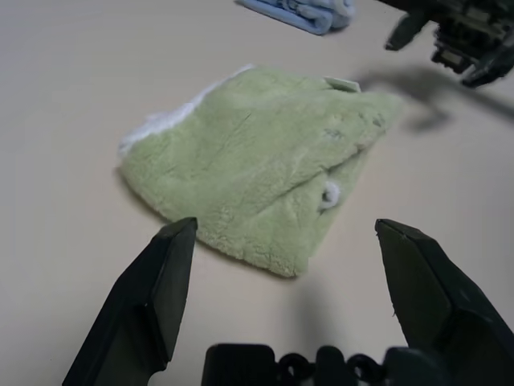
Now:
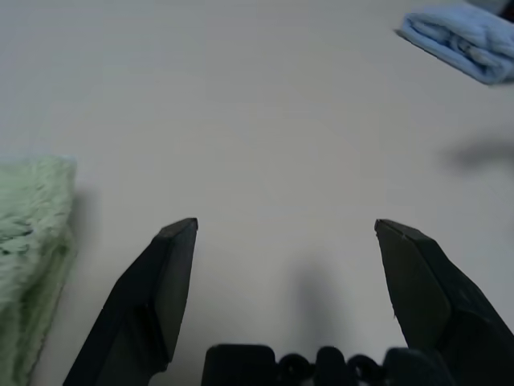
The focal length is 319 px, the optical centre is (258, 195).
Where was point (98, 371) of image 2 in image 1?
on the gripper
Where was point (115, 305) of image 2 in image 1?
on the gripper
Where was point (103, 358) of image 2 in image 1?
on the gripper
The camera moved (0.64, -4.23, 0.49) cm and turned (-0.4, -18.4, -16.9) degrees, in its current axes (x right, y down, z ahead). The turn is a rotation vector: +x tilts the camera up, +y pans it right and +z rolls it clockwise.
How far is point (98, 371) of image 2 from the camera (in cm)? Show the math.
Match in image 1: it moves with the camera, so can't triangulate
Depth ≈ 5.7 cm
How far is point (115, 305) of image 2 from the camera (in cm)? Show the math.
Match in image 1: it moves with the camera, so can't triangulate
Depth ≈ 6.8 cm
